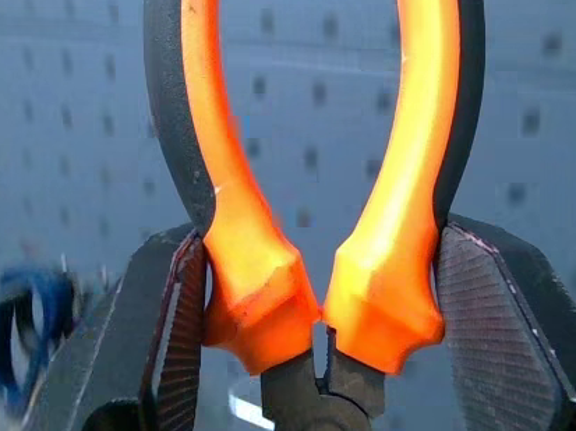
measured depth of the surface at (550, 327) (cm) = 7
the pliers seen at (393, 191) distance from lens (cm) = 9
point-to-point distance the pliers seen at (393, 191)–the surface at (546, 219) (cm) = 13
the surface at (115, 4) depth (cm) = 24
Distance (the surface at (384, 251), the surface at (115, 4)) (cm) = 20
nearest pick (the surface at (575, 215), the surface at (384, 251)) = surface at (384, 251)
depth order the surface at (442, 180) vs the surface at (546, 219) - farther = surface at (546, 219)
